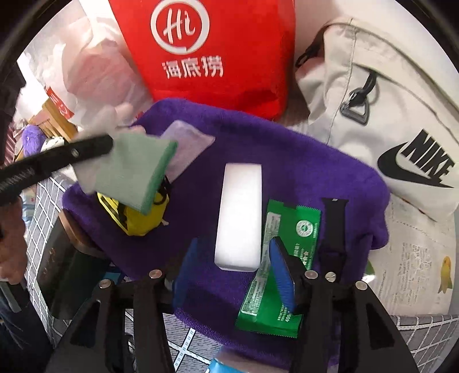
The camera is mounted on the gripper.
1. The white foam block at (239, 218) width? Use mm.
Around 30 millimetres, I'd say.
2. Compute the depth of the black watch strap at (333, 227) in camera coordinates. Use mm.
About 155 millimetres from the camera.
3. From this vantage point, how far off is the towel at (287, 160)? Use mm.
193 millimetres.
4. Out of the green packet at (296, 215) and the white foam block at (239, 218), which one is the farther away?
The green packet sits farther back.
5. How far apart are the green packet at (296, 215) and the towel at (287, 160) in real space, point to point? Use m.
Somewhere around 0.065 metres.
